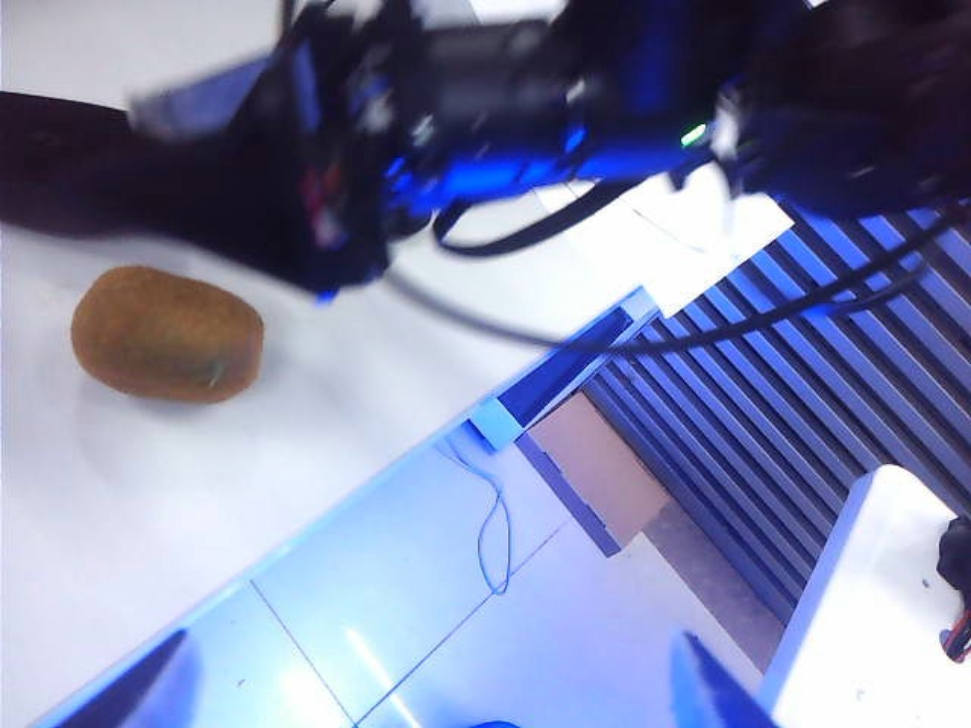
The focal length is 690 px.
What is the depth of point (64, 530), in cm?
26.2
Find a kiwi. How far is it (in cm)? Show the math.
Location: (167, 334)
Edge pixels: (150, 398), (184, 277)
Size in the image = sqrt((184 - 150)**2 + (398 - 277)**2) = 126 px
Physical size ~ 5.1 cm
Distance = focal length * physical size / size in the image = 690 * 5.1 / 126 = 27.9 cm
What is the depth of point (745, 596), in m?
1.33
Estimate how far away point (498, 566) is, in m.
1.15
